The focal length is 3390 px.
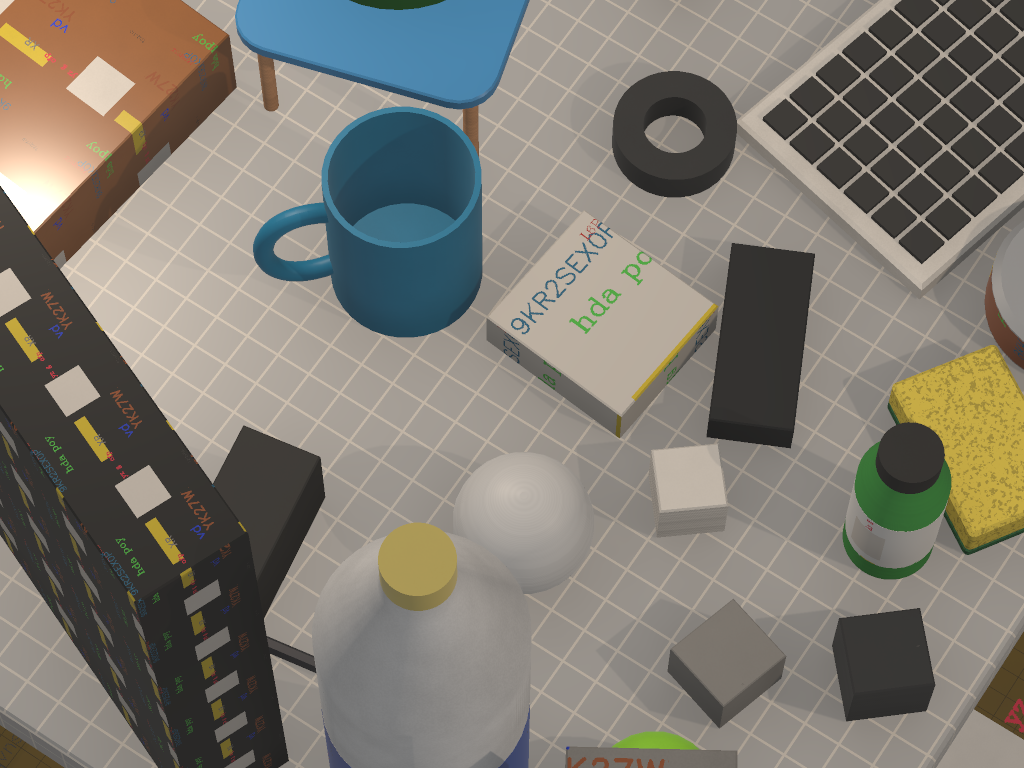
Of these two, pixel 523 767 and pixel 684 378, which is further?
pixel 684 378

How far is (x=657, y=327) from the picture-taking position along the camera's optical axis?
1.640 metres

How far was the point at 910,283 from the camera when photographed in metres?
1.670

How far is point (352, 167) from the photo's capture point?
1.637 meters

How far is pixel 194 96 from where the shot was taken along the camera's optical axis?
1.688m

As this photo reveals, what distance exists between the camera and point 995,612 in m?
1.608

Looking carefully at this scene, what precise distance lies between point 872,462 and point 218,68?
0.393 metres

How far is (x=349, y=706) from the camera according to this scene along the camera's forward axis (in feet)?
4.396

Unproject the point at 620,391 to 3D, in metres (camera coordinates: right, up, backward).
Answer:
(0.052, -0.004, -1.625)

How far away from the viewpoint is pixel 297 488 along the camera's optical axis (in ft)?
5.178

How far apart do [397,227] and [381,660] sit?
41.4 centimetres

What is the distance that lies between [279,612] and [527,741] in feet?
0.651

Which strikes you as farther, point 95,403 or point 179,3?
point 179,3

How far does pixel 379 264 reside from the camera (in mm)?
1597

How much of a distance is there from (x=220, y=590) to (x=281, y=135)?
41.9cm

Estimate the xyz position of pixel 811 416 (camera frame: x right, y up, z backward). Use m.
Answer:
(0.146, -0.016, -1.650)

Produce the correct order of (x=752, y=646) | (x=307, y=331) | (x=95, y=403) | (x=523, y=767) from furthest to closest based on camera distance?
1. (x=307, y=331)
2. (x=752, y=646)
3. (x=523, y=767)
4. (x=95, y=403)
